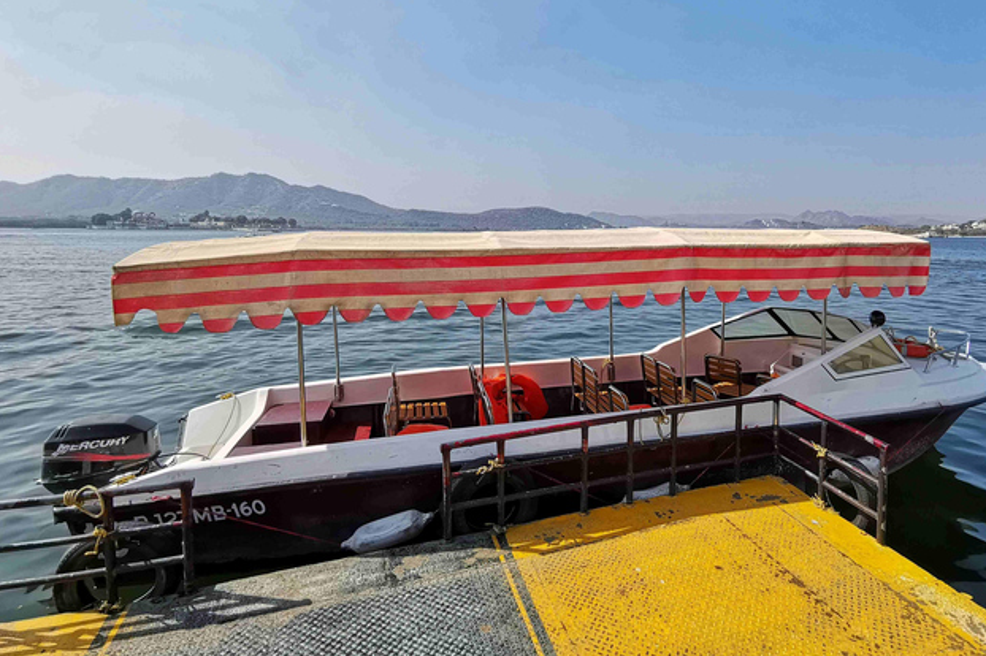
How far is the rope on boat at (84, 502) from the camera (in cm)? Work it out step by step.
Opposite edges: (63, 502), (105, 502)
Actual span ~ 31.5 cm
Span in pixels = 105 - 63 = 42 px
Focal length ~ 560 px
Distance = focal length * actual span / span in pixels = 560 * 31.5 / 42 = 420.0 cm
